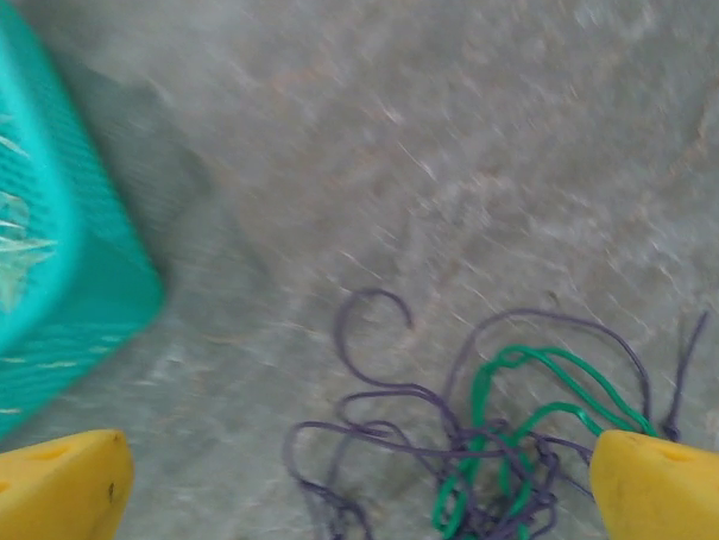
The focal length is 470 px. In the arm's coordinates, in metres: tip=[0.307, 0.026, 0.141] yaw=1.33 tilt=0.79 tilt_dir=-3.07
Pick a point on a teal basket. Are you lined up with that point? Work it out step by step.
Teal basket: pixel (67, 287)
Going straight down, the gripper lands at: (443, 431)
Error right in the picture ≈ -0.113 m
Error up in the picture ≈ 0.049 m
Picture right, in the arm's axes = (cos(yaw), sin(yaw)) = (cos(1.33), sin(1.33)) = (0.238, 0.971)
Picture up, in the arm's axes = (-sin(yaw), cos(yaw)) = (-0.971, 0.238)
Move = error right × picture right + error up × picture up = -0.113 × (0.238, 0.971) + 0.049 × (-0.971, 0.238) = (-0.074, -0.098) m
Target = tip + move = (0.307, 0.026) + (-0.074, -0.098) = (0.233, -0.072) m
Distance to move = √((-0.074)² + (-0.098)²) = 0.123 m
Lined up (within 0.02 m)? 0.123 ≥ 0.02, so no
